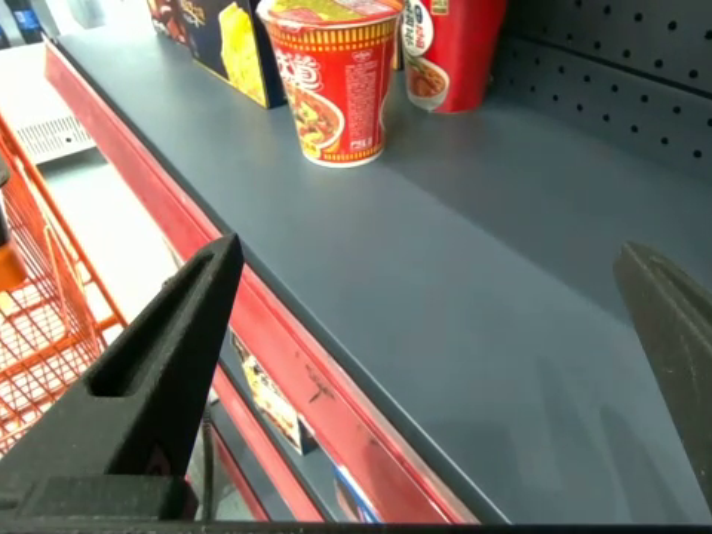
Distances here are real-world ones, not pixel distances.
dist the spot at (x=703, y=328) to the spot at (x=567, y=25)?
321 millimeters
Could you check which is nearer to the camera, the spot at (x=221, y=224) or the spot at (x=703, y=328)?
the spot at (x=703, y=328)
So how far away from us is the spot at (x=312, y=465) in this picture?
558 millimeters
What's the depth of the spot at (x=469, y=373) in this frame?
222 millimeters
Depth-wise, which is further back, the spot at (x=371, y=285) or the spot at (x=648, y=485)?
the spot at (x=371, y=285)
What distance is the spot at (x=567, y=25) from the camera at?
333 millimeters
